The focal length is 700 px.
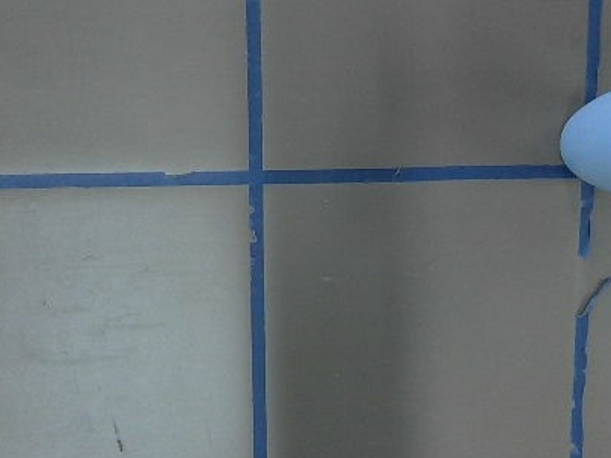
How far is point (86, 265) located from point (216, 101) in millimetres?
148

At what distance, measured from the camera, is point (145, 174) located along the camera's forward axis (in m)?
0.488

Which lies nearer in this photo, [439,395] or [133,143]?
[133,143]

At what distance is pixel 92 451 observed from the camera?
503mm

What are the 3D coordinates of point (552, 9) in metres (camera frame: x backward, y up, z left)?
(-0.504, 0.154, -0.173)

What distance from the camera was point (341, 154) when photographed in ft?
1.639

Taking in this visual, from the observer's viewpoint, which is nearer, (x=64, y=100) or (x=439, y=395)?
(x=64, y=100)

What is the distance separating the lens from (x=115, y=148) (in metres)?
0.484

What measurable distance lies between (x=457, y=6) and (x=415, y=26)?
0.106ft

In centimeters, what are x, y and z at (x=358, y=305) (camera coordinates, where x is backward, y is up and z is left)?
(-51.1, -5.6, -3.8)

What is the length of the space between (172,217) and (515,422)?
0.298 meters

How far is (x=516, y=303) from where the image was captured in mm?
522

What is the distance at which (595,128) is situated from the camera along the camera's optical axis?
0.451m

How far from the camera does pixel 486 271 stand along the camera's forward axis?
20.36 inches

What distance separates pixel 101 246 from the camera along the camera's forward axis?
0.490m

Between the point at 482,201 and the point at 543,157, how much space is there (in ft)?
0.178

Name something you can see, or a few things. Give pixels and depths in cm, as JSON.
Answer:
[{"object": "cup", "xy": [604, 139], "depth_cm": 43.8}]
